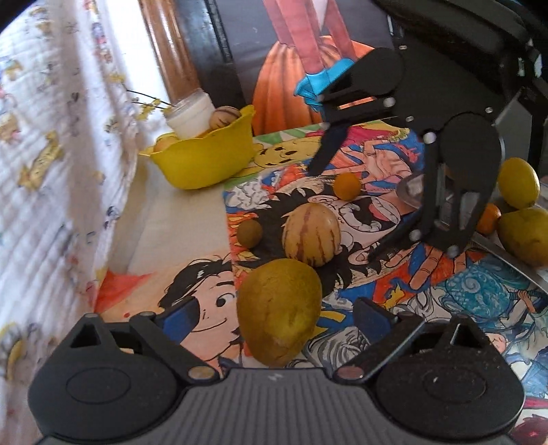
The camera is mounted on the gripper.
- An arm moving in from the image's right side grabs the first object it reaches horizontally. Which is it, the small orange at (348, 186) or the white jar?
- the small orange
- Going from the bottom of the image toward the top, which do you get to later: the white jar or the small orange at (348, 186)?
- the white jar
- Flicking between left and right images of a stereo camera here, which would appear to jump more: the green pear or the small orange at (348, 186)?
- the green pear
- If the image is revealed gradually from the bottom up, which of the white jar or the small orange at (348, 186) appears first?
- the small orange
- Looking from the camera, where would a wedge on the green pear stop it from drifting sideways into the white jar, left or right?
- left
